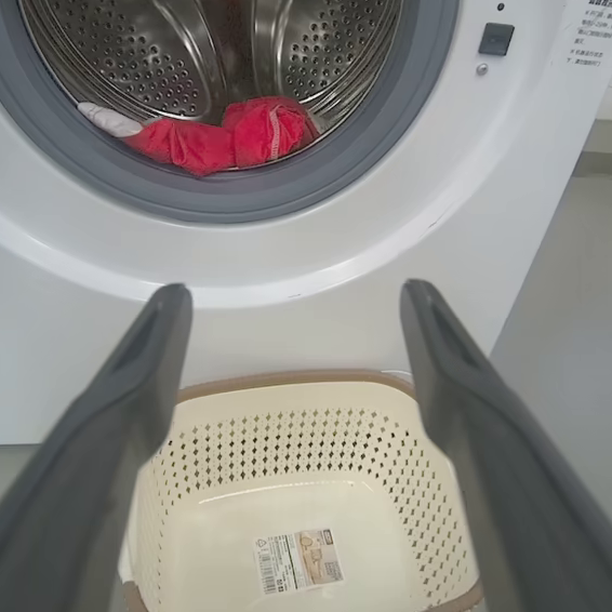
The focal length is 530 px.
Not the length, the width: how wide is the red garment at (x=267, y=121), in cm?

7.1 centimeters

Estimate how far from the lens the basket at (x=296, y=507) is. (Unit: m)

0.562 meters

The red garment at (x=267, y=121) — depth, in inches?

18.9 inches

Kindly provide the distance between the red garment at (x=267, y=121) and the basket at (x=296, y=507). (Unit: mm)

402 millimeters

